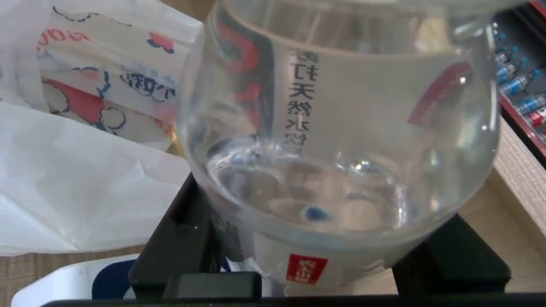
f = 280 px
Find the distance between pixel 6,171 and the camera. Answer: About 109 millimetres
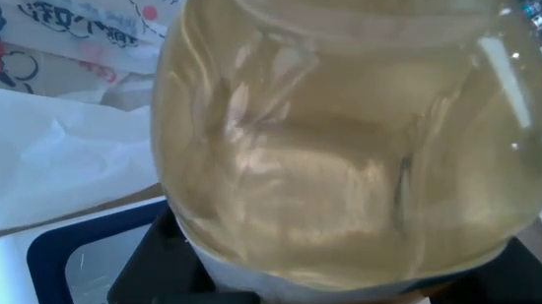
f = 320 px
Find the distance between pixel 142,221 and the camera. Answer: About 177 millimetres
